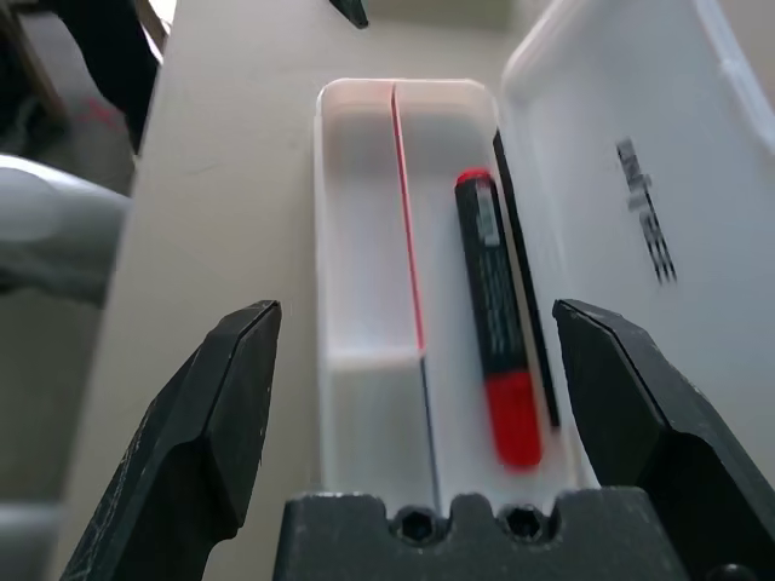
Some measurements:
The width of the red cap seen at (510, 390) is seventeen millimetres.
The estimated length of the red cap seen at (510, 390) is thirty-four millimetres.
